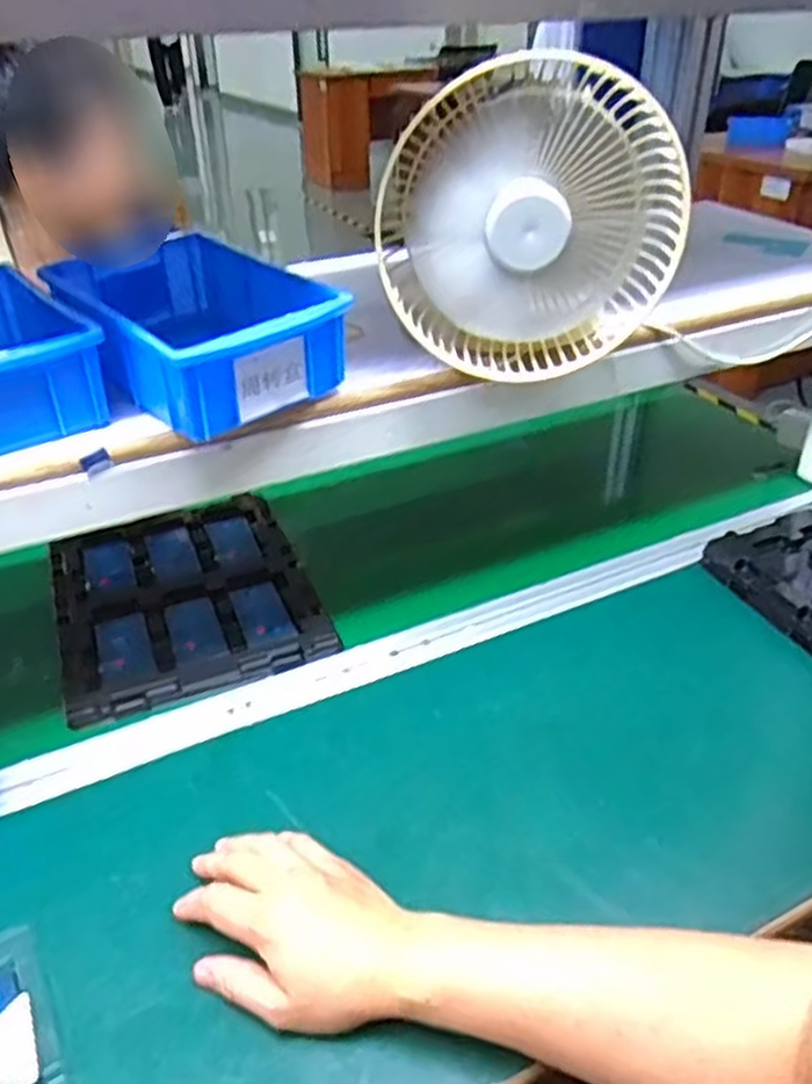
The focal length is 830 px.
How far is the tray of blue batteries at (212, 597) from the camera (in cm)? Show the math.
Endpoints: (62, 695), (333, 624)
Actual size ≈ 25.6 cm
Size in pixels = sqrt((333 - 62)^2 + (695 - 624)^2) = 280 px
Depth = focal length * actual size / size in pixels = 830 * 25.6 / 280 = 75.9 cm
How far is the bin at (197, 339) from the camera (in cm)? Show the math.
Endpoints: (53, 297), (352, 299)
Actual size ≈ 20.8 cm
Size in pixels = sqrt((352 - 53)^2 + (299 - 297)^2) = 299 px
Depth = focal length * actual size / size in pixels = 830 * 20.8 / 299 = 57.7 cm
